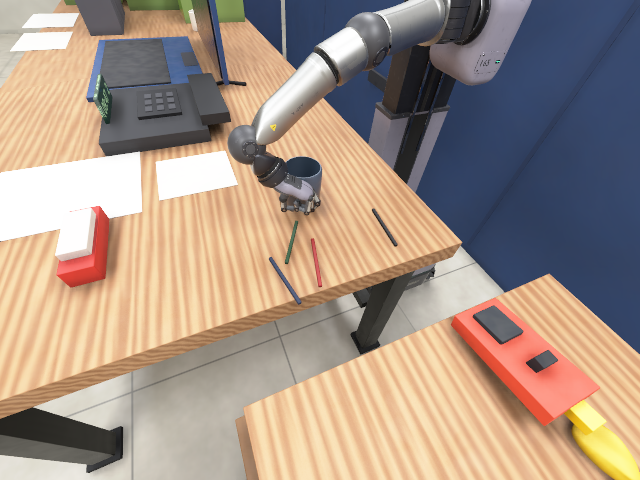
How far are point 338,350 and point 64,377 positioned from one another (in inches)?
38.73

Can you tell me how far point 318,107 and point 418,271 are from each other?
2.775ft

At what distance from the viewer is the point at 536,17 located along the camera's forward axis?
1.067 meters

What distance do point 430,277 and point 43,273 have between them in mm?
1524

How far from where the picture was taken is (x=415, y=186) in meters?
1.315

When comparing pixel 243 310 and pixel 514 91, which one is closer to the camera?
pixel 243 310

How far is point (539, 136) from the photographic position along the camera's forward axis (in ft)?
3.816

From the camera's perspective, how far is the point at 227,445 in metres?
1.012

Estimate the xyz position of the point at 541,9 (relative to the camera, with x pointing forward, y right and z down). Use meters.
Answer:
(1.047, 0.819, -0.852)

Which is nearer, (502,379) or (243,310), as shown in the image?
(502,379)

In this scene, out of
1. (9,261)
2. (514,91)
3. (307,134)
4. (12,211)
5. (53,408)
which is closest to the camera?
(9,261)

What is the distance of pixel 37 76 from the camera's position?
1.165m

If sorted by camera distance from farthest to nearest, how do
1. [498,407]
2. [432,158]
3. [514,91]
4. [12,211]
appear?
1. [432,158]
2. [514,91]
3. [12,211]
4. [498,407]

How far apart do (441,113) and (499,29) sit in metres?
0.373

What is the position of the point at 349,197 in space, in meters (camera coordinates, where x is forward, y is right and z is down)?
(0.777, 0.081, -0.117)

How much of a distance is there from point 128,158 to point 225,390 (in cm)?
90.8

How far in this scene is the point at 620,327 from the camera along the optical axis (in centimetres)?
107.8

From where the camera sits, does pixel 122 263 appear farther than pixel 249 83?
No

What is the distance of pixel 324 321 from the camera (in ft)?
4.409

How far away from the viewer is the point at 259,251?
63.6 centimetres

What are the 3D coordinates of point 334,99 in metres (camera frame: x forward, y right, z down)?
(2.704, 0.138, -1.341)

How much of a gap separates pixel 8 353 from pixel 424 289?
148.2 centimetres

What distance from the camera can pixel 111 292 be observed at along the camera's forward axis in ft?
1.799
